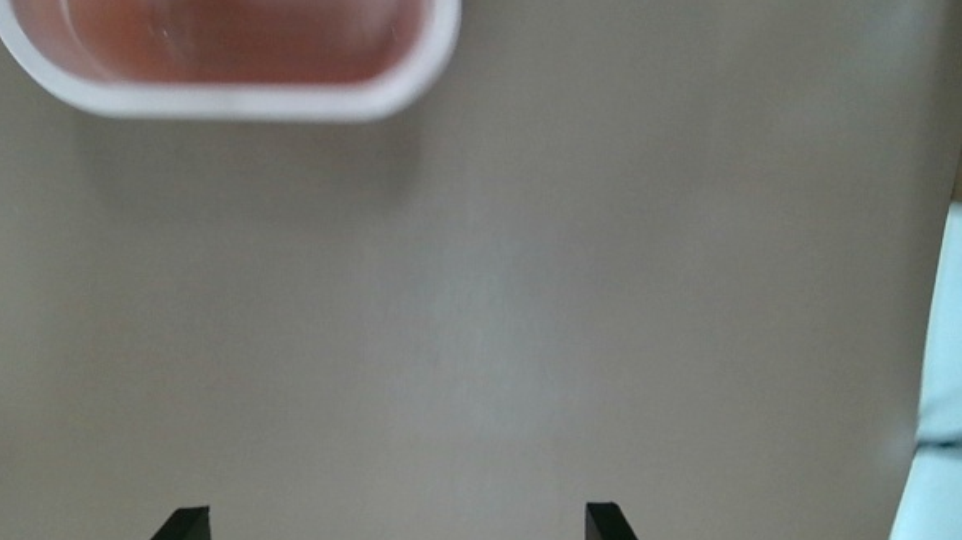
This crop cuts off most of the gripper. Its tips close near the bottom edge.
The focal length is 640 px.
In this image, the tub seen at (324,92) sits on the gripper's left.
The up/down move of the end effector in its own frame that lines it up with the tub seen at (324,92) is 5 in up.
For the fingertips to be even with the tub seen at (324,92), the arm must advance 7 in.
